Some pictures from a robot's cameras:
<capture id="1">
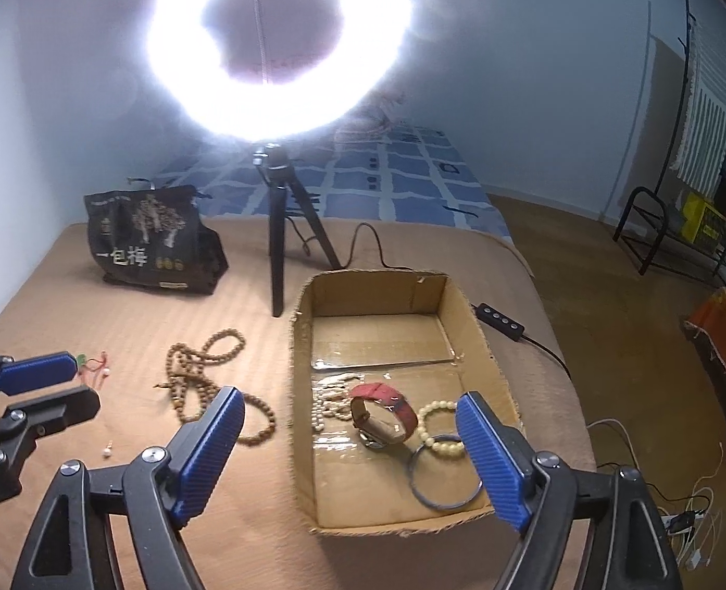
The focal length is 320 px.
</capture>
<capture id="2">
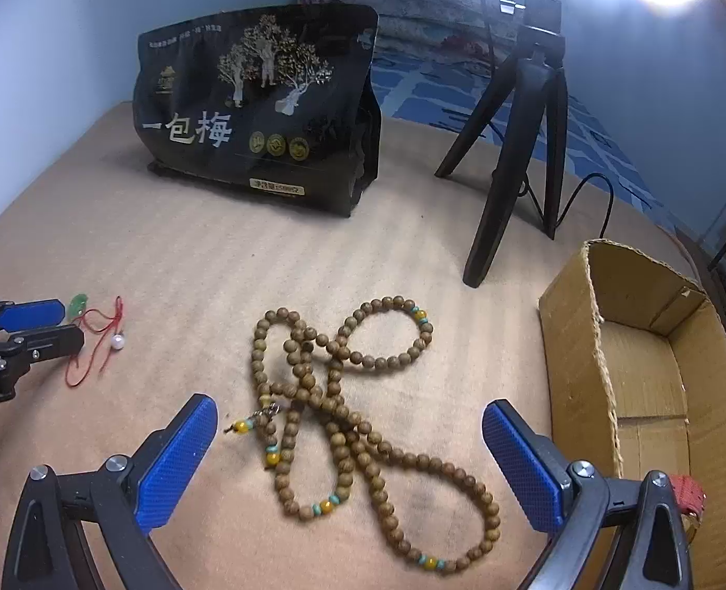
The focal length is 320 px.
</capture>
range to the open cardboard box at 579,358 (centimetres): 12.3
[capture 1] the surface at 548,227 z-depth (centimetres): 138.7
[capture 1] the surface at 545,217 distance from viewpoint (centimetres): 146.4
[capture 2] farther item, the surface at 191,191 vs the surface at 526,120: surface at 191,191
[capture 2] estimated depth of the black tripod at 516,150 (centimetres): 16.6
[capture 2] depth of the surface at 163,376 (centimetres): 14.4
